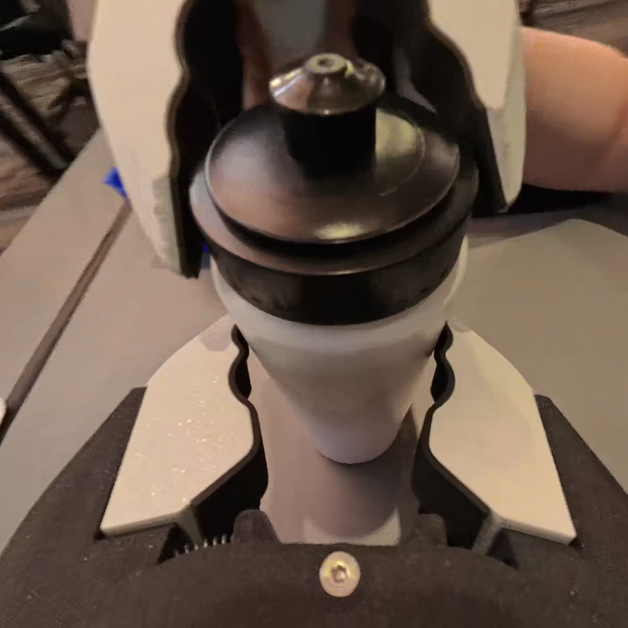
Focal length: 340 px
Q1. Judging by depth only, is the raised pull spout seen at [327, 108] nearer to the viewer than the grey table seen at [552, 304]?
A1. yes

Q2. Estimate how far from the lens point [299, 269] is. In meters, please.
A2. Around 0.063 m.

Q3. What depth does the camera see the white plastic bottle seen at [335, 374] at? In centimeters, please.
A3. Depth: 9.1 cm.

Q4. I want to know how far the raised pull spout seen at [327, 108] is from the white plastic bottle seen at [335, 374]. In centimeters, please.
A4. That's roughly 6.0 cm.

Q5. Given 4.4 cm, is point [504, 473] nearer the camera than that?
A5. no

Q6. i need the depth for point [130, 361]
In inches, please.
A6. 13.4 in or so.

